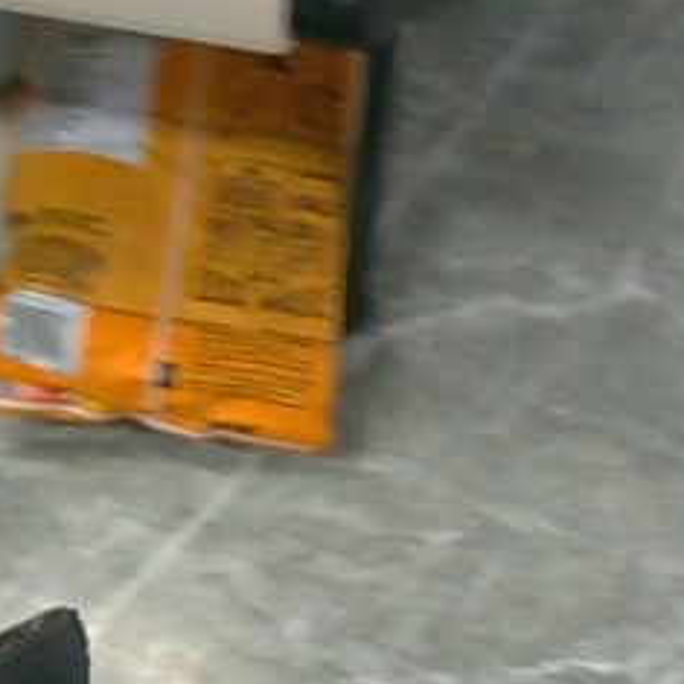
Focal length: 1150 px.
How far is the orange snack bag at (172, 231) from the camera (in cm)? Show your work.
Physical size ≈ 14.8 cm
Endpoints: (9, 211), (347, 253)
Apparent size = √((347 − 9)² + (253 − 211)²) = 341 px
Depth = focal length × physical size / apparent size = 1150 × 14.8 / 341 = 49.9 cm
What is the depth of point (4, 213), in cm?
49.4
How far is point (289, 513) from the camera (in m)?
0.54
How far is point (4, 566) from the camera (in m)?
0.52
